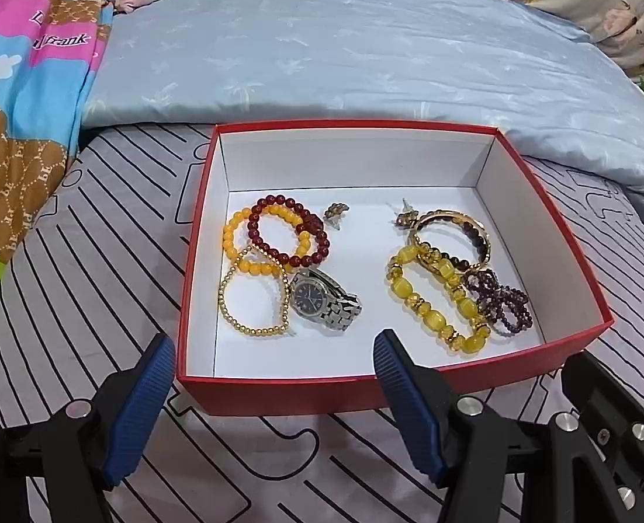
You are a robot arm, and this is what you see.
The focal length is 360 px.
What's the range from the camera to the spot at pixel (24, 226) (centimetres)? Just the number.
26.5
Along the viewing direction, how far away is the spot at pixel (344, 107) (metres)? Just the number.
0.314
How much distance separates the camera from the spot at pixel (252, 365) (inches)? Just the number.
7.8
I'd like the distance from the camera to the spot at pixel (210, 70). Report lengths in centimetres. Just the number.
34.6
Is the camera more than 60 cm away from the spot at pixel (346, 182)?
Nope
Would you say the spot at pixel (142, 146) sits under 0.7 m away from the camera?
Yep
